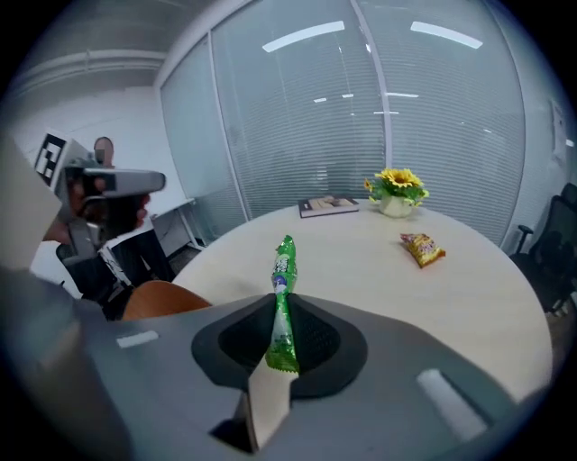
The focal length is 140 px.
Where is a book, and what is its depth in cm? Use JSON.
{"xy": [327, 206], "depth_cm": 52.5}
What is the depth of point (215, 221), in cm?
150.1
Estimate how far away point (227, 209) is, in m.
1.304
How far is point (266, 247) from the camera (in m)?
0.396
